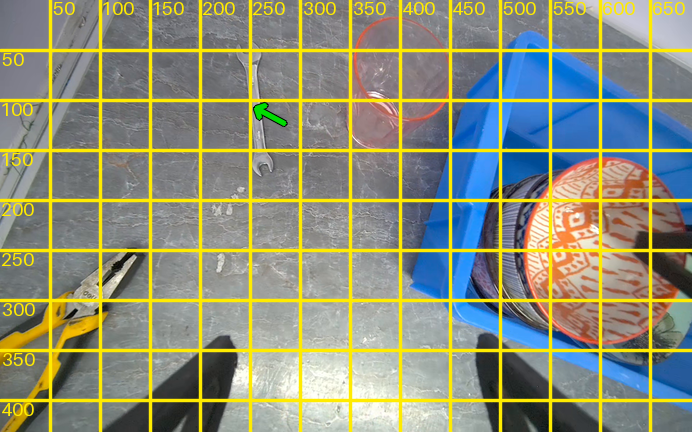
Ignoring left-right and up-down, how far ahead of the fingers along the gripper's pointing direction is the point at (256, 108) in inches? 8.5
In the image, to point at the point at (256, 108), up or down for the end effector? up
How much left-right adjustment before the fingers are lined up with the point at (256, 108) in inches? left: 3.8
